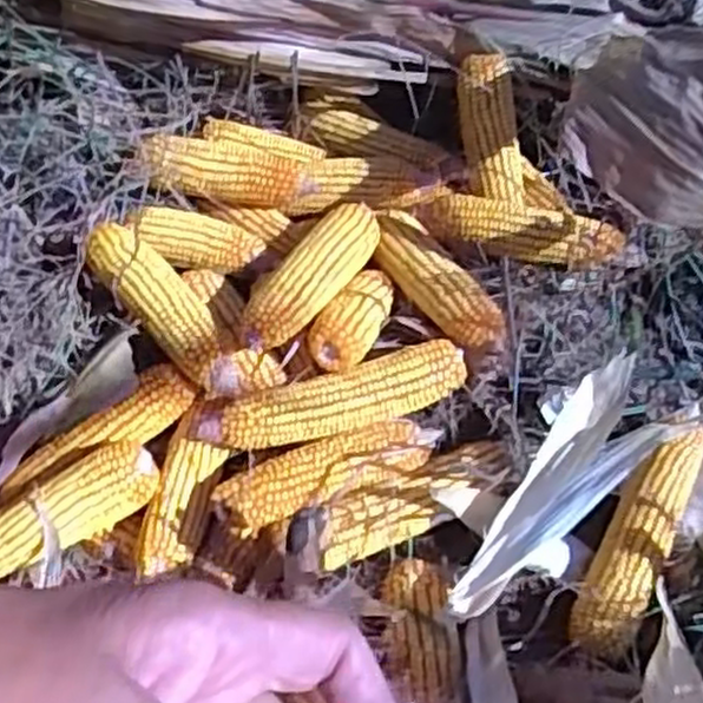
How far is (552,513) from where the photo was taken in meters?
0.671

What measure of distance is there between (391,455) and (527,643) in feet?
0.639

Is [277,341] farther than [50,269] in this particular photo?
No

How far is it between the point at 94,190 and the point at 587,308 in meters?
0.456

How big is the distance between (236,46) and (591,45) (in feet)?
1.098

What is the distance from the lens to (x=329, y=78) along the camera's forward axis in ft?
2.768

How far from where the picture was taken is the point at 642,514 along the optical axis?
2.445 ft

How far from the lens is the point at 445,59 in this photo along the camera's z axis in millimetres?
831

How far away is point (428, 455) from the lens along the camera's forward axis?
2.381 feet

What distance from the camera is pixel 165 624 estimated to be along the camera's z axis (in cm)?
20.2

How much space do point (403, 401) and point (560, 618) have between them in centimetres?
21.8

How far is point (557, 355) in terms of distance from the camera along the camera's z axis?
0.779m

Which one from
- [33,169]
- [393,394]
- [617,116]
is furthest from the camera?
[33,169]

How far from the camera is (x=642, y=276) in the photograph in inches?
31.44

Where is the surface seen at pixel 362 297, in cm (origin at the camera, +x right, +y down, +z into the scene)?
(0.9, -4.5, 73.9)

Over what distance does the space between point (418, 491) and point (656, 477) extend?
200 mm

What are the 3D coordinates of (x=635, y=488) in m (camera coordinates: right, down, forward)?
(0.231, 0.111, 0.749)

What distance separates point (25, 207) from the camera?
0.794 meters

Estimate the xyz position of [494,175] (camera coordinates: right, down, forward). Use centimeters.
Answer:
(13.4, -16.6, 83.1)

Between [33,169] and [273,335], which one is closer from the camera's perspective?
[273,335]

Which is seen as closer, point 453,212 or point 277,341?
point 277,341

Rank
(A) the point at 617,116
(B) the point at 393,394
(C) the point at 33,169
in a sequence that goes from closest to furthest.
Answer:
(A) the point at 617,116 → (B) the point at 393,394 → (C) the point at 33,169

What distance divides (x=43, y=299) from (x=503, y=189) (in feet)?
1.417
